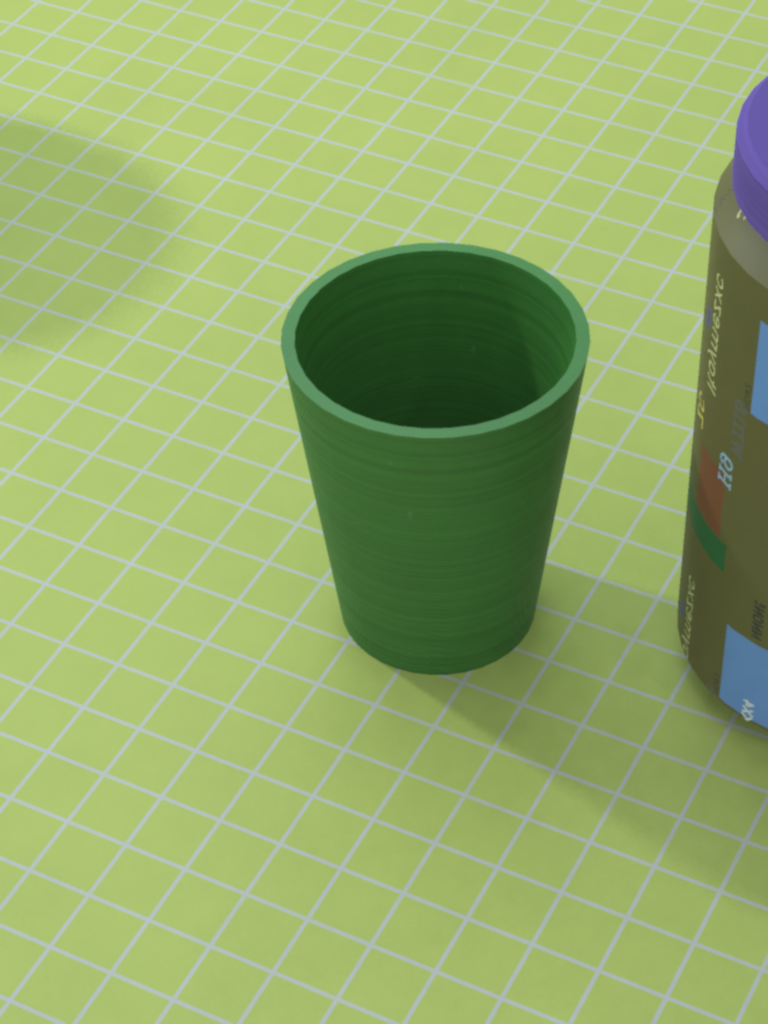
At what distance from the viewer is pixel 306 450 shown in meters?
0.519

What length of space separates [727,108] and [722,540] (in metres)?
0.252

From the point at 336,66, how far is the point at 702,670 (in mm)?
284

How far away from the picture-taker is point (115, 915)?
502 mm

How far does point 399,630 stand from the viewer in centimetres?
54.0

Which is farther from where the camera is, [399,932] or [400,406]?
[400,406]

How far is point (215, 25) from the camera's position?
2.494 ft

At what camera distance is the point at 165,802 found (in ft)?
1.719

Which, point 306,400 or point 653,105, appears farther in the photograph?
point 653,105

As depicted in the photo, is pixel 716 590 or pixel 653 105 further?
pixel 653 105

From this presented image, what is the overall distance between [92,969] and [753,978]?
5.41 inches

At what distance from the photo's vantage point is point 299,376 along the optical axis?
0.501m

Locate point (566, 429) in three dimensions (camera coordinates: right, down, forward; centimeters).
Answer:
(4.0, -1.8, 50.9)

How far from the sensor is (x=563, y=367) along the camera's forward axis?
0.522m

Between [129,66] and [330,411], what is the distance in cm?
28.6

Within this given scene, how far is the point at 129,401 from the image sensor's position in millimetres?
625

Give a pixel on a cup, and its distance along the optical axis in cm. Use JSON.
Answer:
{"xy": [436, 495], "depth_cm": 50.0}

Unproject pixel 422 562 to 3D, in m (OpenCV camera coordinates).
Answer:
(0.008, 0.011, 0.518)
